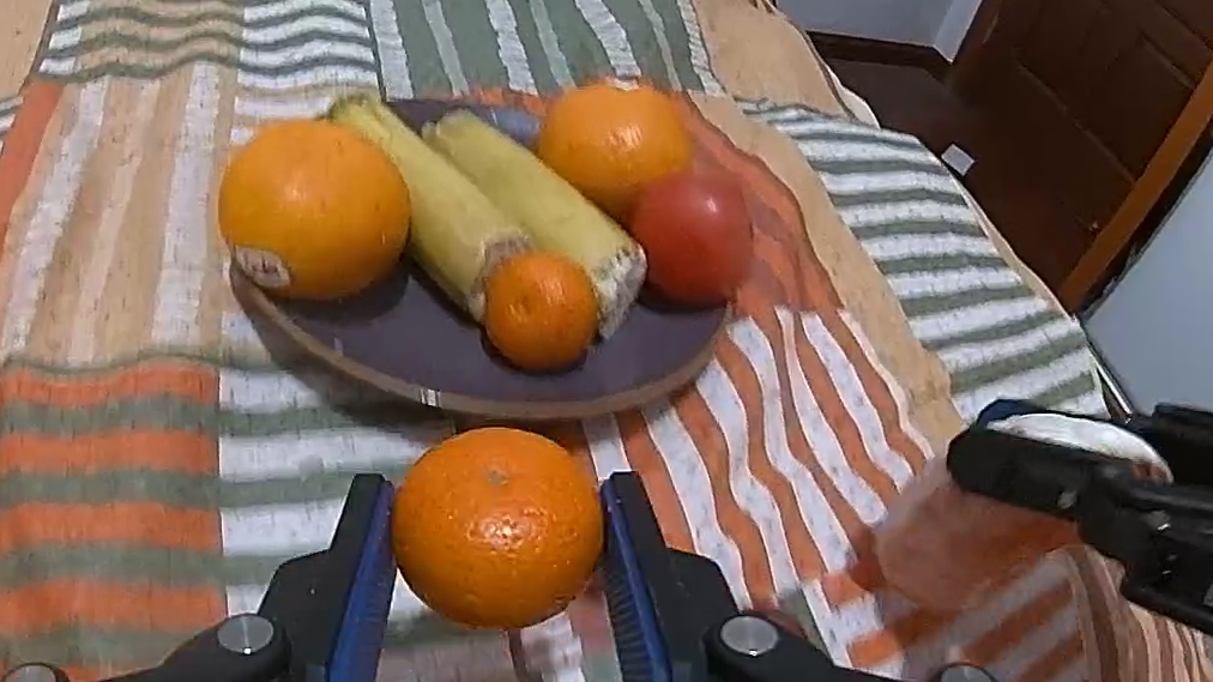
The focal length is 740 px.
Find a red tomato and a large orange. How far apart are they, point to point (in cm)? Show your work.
Red tomato: pixel (689, 221), depth: about 26.0 cm
Large orange: pixel (496, 518), depth: about 10.4 cm
Difference in the image plane: about 9.2 cm
Depth difference = 26.0 - 10.4 = 15.6 cm
Straight-line distance = sqrt(difference in the image plane^2 + depth difference^2) = sqrt(9.2^2 + 15.6^2) = 18.1 cm
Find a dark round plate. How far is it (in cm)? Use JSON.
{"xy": [396, 333], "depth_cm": 24.7}
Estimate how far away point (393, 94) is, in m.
0.374
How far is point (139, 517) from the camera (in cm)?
18.7
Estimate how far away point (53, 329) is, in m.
0.221
